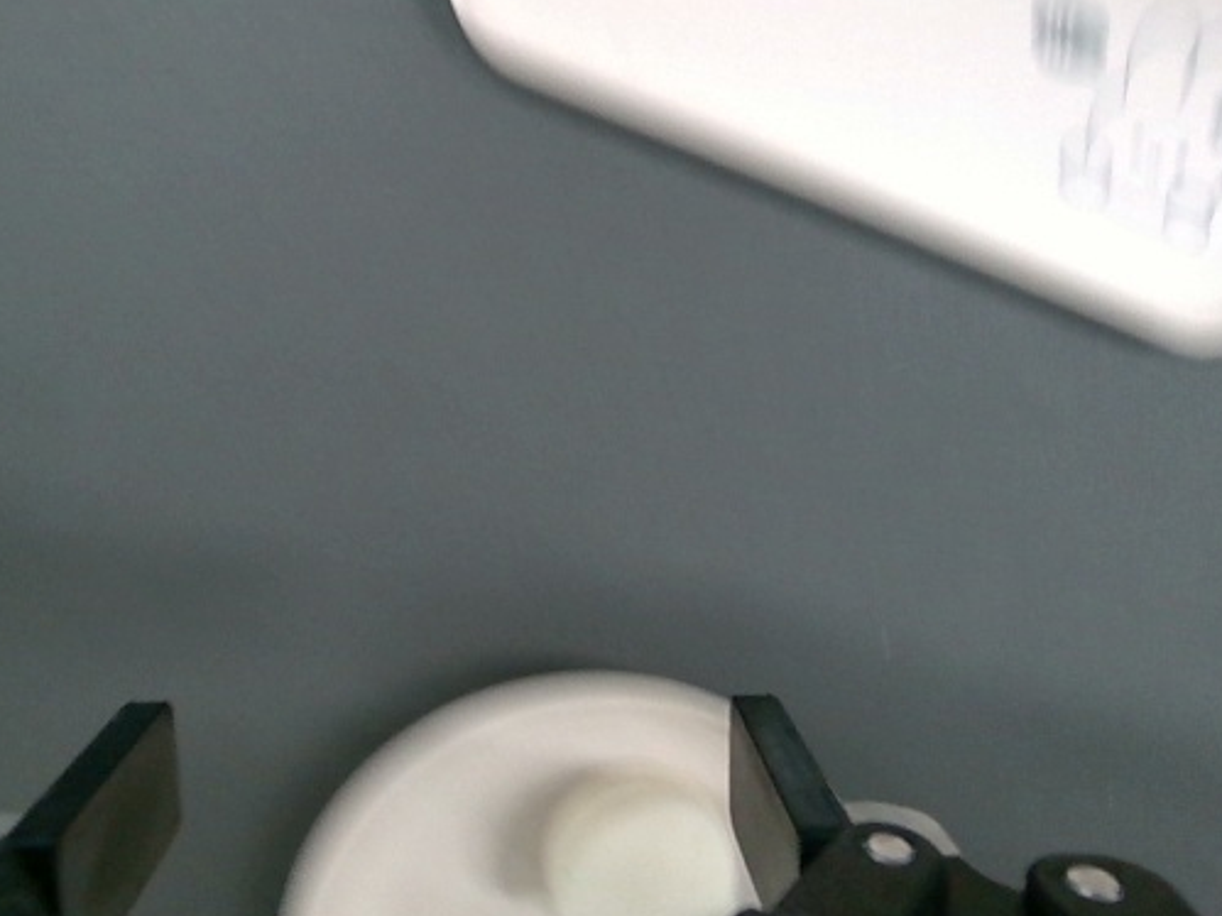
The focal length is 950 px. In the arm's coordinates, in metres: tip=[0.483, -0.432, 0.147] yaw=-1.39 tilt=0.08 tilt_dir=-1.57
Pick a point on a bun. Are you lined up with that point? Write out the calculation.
Bun: pixel (628, 858)
Going straight down, the gripper lands at: (451, 543)
Gap right in the image ≈ 0.056 m
Gap up in the image ≈ -0.108 m
Image right, in the arm's axes = (cos(yaw), sin(yaw)) = (cos(-1.39), sin(-1.39)) = (0.180, -0.984)
Image up, in the arm's axes = (-sin(yaw), cos(yaw)) = (0.984, 0.180)
Move = gap right * image right + gap up * image up = 0.056 * (0.180, -0.984) + (-0.108) * (0.984, 0.180) = (-0.096, -0.075) m
Goal = tip + move = (0.483, -0.432) + (-0.096, -0.075) = (0.387, -0.507) m
Distance to move = sqrt((-0.096)^2 + (-0.075)^2) = 0.122 m
Lined up (within 0.02 m)? 0.122 >= 0.02, so no
